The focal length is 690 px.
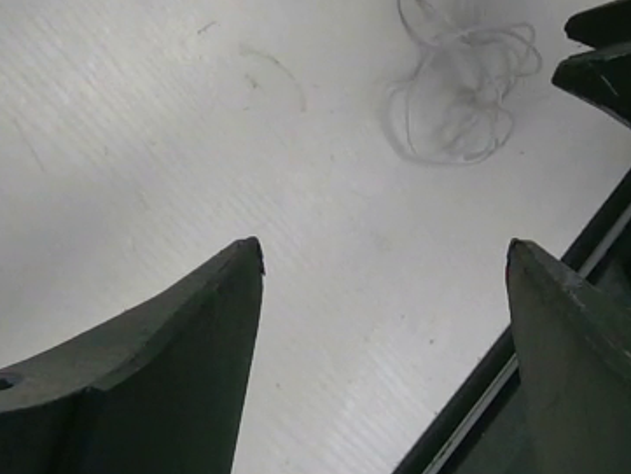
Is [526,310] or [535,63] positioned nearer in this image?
[526,310]

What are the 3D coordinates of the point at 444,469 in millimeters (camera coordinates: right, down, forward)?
(83, 148, 445)

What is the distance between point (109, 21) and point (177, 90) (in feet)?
0.138

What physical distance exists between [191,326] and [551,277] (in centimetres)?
6.0

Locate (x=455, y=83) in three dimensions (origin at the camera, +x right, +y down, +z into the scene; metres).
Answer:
(0.085, -0.094, 0.406)

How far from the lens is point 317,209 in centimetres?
37.3

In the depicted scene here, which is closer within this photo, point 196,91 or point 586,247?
point 196,91

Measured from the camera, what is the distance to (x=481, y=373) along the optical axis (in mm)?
450

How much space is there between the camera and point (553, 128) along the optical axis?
0.451 meters

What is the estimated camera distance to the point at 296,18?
0.351 meters

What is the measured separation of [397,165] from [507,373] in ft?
0.566

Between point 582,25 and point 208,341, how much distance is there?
29.8 centimetres

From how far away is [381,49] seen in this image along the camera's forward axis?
0.378 metres

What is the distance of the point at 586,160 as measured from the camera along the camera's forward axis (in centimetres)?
47.1

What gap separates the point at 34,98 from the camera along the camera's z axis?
0.300 m

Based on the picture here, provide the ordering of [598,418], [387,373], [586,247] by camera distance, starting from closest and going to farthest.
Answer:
[598,418], [387,373], [586,247]

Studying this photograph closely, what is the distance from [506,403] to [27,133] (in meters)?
0.334

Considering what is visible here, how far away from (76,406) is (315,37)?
1.030 feet

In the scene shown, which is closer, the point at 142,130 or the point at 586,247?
the point at 142,130

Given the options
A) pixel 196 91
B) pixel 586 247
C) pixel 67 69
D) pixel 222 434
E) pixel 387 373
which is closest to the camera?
pixel 222 434

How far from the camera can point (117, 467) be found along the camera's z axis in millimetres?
78

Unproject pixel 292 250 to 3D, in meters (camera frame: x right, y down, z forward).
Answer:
(-0.011, 0.007, 0.369)

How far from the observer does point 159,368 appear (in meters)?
0.089
